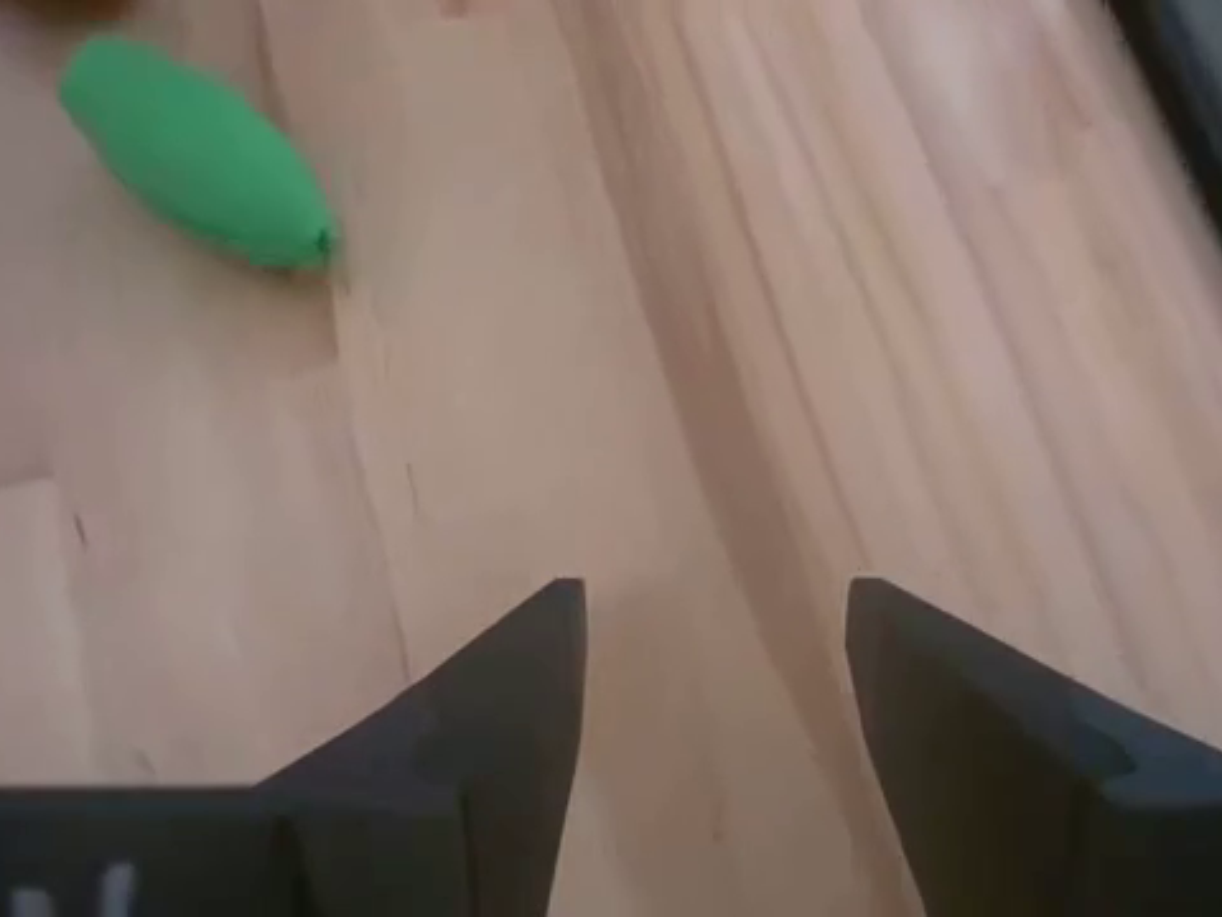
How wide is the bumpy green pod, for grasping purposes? The bumpy green pod: about 4.6 cm.
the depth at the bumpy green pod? It's roughly 25.7 cm from the lens.
